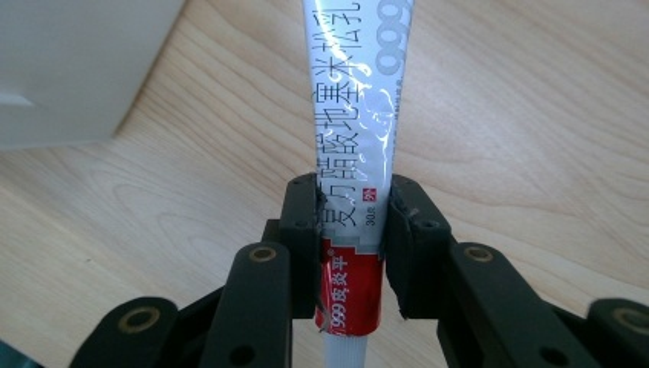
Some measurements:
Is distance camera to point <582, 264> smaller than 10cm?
nope
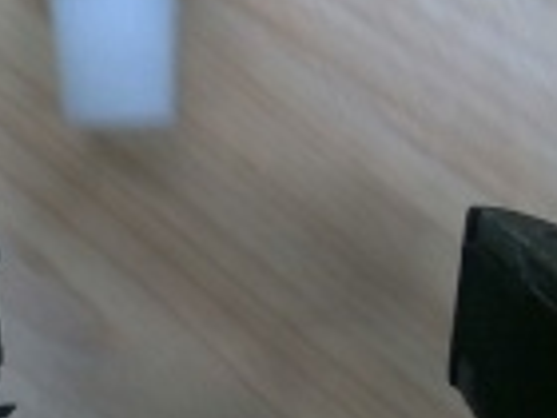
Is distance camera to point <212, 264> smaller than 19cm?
yep
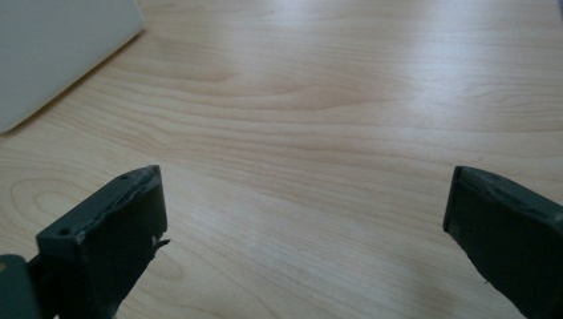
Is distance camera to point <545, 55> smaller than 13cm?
nope
